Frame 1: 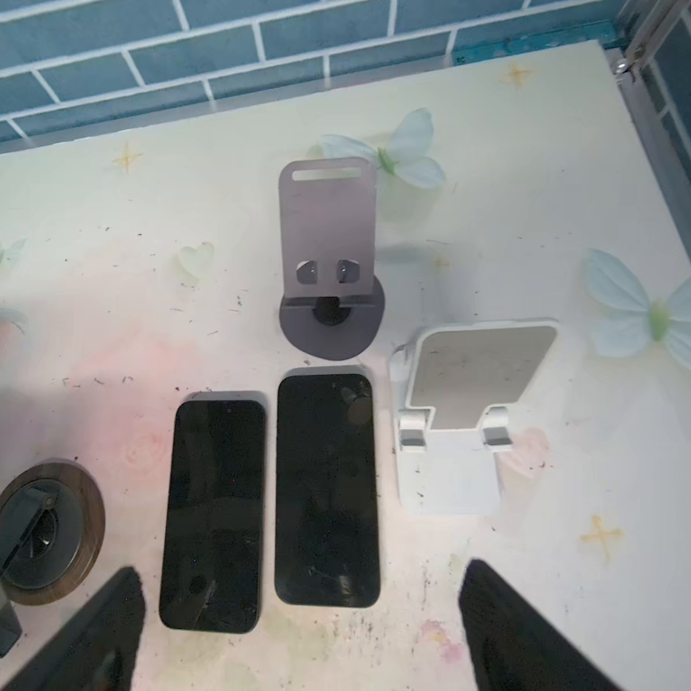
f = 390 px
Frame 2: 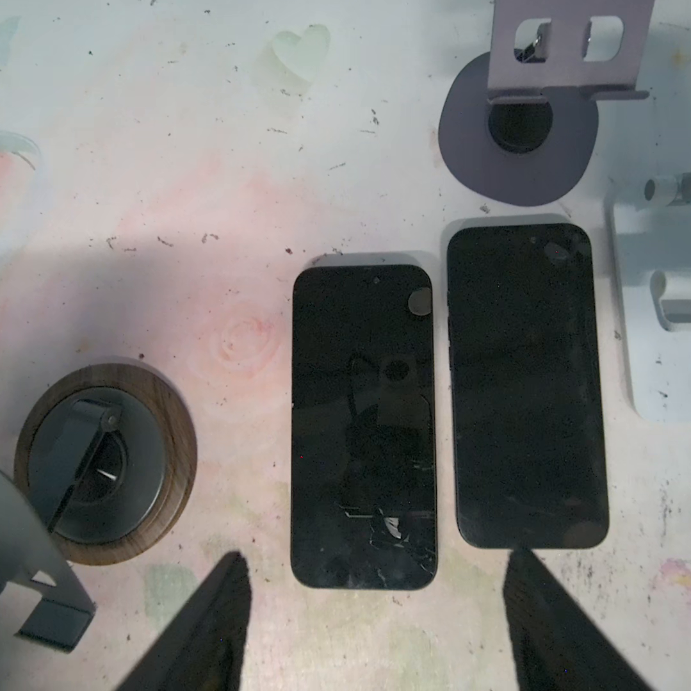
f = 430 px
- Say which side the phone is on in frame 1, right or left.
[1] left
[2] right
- [1]
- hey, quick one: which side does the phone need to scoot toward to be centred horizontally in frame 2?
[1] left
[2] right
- [1]
